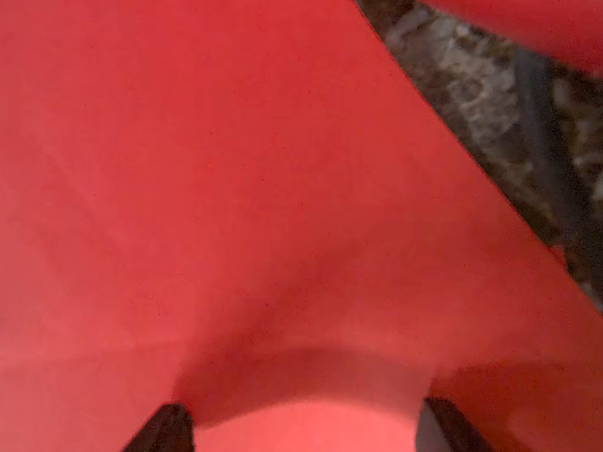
How far up or down in the gripper frame must the TCP shift to be aligned with the red sheet at (108, 184)? Give it in cm. Roughly is fine.
5cm up
